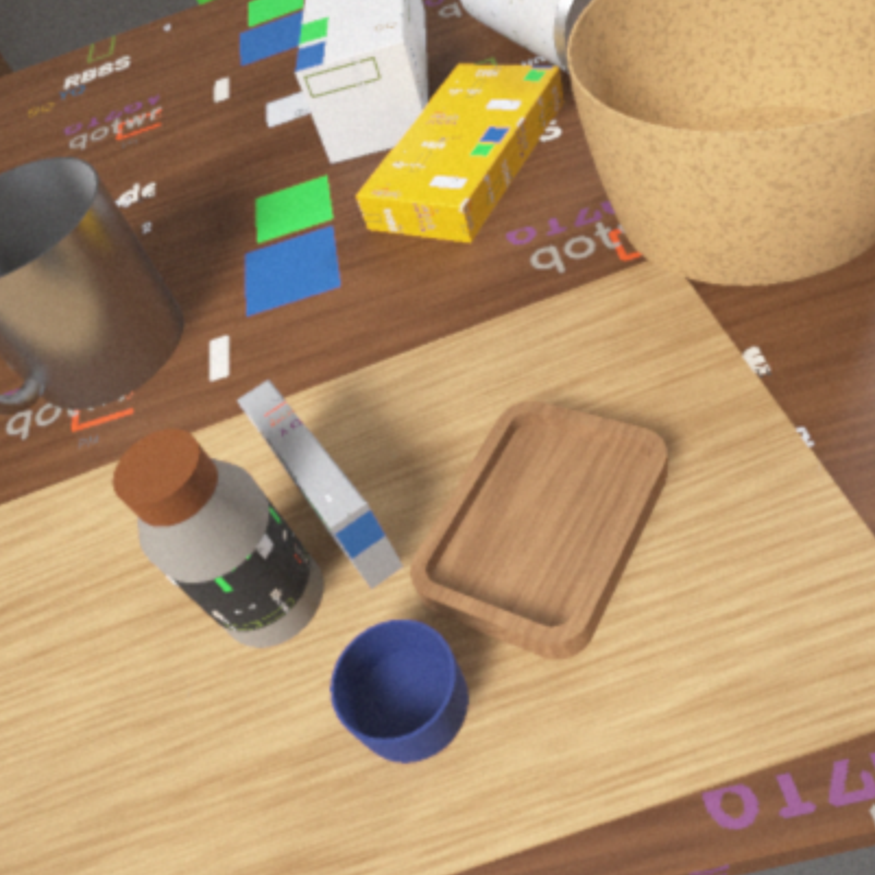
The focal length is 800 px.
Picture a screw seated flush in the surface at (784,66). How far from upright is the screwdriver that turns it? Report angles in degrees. 75 deg.
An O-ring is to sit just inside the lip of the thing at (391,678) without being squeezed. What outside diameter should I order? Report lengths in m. 0.041 m.
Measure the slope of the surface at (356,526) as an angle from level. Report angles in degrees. 89 deg.
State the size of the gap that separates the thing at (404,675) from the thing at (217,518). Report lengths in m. 0.034 m.
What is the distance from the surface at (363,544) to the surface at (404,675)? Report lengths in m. 0.050 m.
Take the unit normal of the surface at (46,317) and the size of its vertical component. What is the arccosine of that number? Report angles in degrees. 88 deg.
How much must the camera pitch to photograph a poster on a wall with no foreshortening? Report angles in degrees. 48 deg.
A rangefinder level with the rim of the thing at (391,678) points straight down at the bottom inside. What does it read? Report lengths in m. 0.021 m.
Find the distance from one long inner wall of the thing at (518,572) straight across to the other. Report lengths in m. 0.059 m.
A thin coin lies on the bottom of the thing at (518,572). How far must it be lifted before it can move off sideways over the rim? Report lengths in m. 0.008 m.
